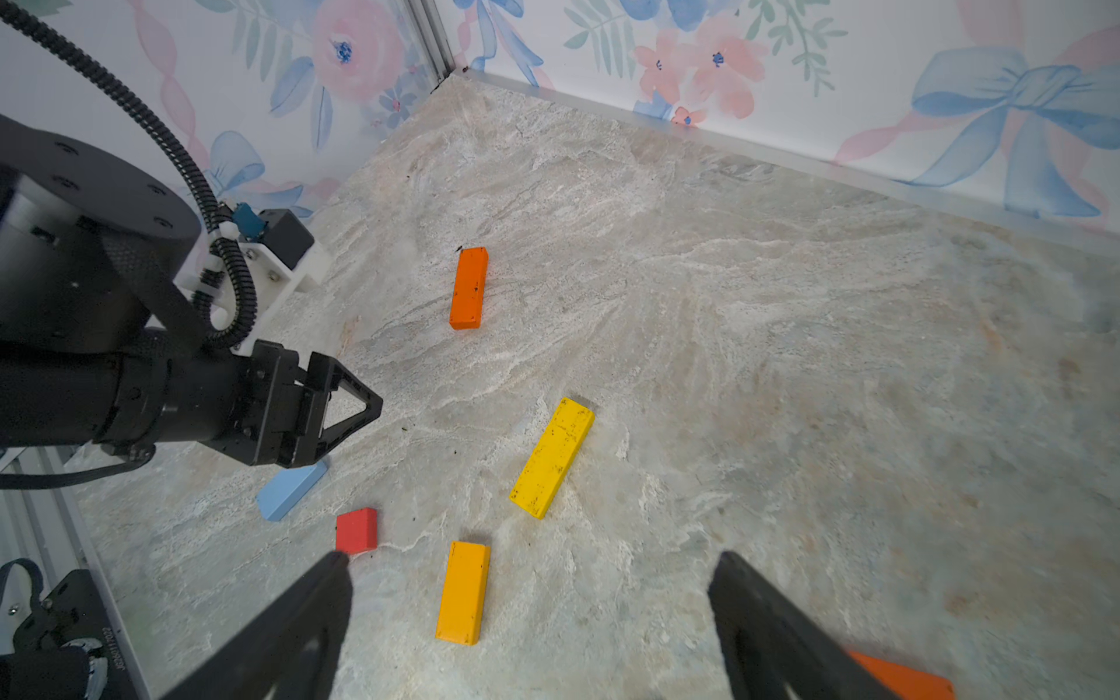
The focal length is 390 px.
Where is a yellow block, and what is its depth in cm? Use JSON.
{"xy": [542, 475], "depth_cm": 31.1}
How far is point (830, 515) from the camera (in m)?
0.271
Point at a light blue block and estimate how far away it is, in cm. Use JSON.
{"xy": [293, 482], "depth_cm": 35.6}
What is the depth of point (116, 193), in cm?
14.9
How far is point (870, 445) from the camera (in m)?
0.285
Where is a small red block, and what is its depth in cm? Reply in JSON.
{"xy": [356, 526], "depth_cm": 32.6}
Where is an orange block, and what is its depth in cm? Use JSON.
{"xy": [472, 258], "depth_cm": 42.5}
